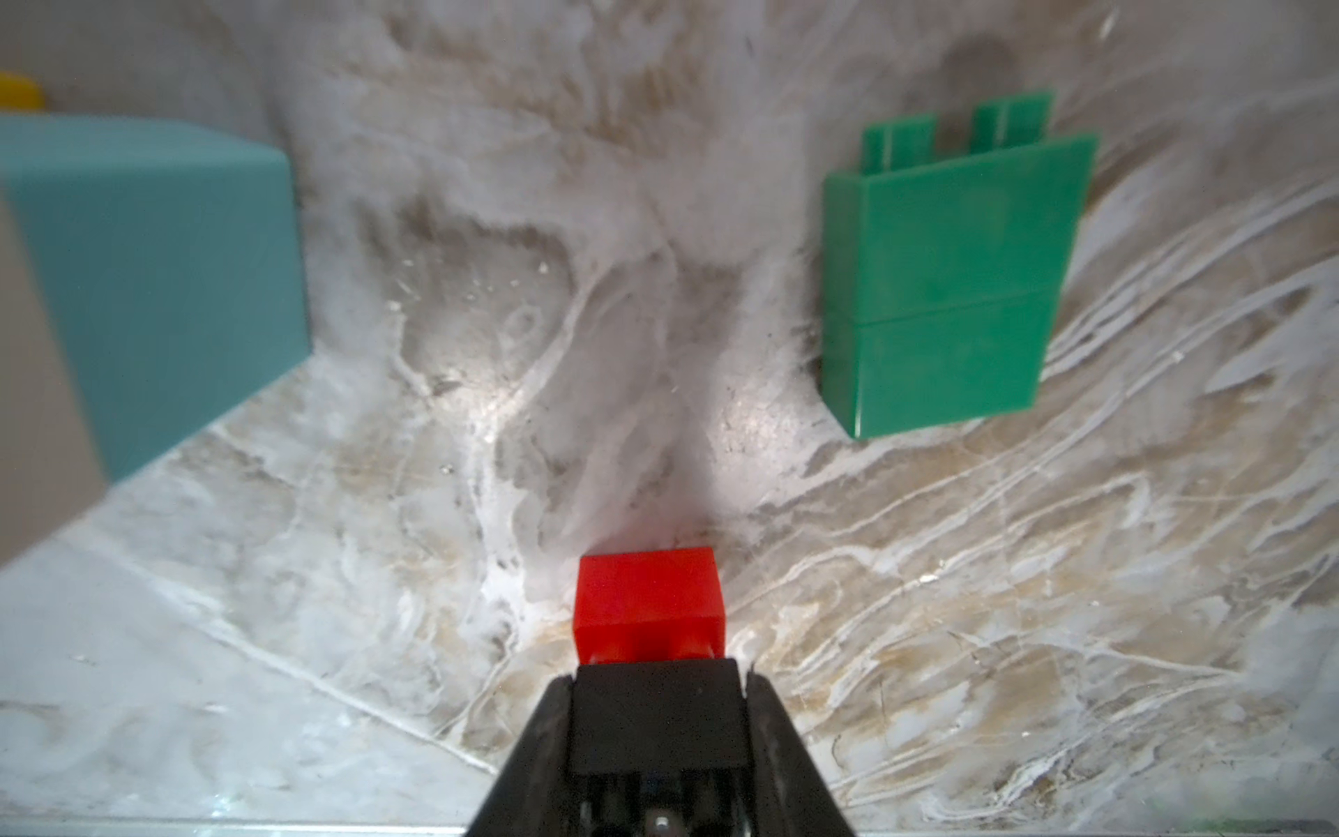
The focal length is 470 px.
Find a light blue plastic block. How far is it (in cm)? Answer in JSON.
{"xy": [158, 291], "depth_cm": 5.5}
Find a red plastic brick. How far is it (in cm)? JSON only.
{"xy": [650, 612], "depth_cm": 9.8}
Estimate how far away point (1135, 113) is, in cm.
7.4
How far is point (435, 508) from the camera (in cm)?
10.2
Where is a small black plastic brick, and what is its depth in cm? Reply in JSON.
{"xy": [657, 730], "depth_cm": 8.1}
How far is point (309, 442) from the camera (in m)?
0.093
